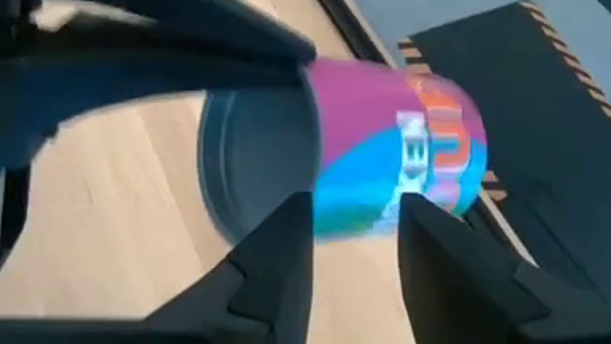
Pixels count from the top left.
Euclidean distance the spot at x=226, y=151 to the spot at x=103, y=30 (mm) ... 60
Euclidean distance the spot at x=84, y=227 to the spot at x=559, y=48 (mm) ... 1542
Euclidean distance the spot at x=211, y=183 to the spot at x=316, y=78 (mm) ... 57
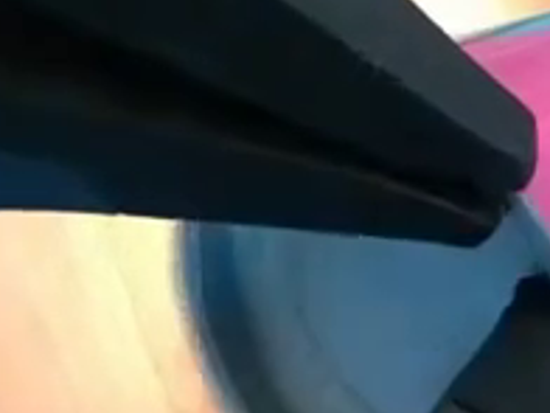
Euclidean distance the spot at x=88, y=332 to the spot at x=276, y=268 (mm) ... 345
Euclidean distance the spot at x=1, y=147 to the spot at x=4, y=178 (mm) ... 3
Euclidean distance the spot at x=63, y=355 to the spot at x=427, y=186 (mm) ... 392
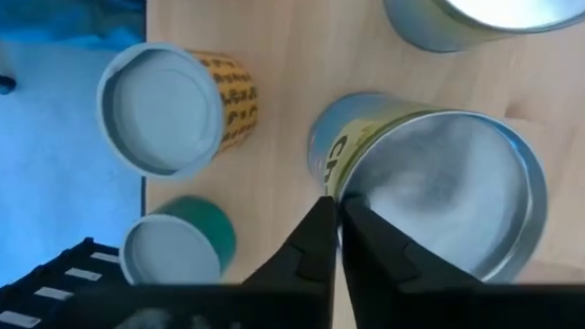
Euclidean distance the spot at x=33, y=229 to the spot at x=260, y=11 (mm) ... 1646
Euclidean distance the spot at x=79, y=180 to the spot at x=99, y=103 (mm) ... 1359
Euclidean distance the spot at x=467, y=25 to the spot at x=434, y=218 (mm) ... 64
